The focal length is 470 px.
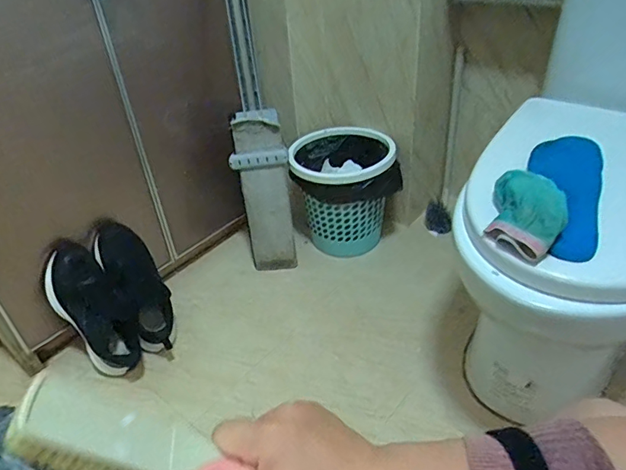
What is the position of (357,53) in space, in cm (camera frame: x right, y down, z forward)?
(10.9, -44.2, 114.5)

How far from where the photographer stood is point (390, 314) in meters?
1.110

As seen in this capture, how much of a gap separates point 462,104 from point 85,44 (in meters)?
0.889

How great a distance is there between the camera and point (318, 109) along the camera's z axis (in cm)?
124.2

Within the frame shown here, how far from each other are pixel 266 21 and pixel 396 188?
0.512m

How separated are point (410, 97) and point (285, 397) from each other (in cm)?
73.5

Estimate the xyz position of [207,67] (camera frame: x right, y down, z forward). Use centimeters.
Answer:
(-24.3, -38.4, 107.6)

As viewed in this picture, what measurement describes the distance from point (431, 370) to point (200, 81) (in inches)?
32.24

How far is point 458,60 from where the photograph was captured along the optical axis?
3.926 ft

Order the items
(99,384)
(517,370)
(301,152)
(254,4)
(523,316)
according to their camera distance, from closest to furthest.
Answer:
(523,316)
(517,370)
(99,384)
(254,4)
(301,152)

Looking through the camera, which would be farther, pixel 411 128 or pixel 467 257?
pixel 411 128

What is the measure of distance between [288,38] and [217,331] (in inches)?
27.54

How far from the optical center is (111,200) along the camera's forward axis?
3.498 ft

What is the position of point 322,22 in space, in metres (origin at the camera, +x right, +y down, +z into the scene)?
(0.024, -0.518, 1.146)

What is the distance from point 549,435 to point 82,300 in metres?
0.906

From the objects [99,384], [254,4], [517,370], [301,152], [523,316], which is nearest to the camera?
[523,316]

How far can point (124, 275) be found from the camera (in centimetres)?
101.9

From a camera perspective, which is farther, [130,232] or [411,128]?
[411,128]

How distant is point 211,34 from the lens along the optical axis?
1.049m

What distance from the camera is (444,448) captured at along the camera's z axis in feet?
1.027

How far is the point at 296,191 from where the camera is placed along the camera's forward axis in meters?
1.179

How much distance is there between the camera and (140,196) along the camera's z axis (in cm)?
107.8

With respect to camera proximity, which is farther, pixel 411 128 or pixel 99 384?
pixel 411 128
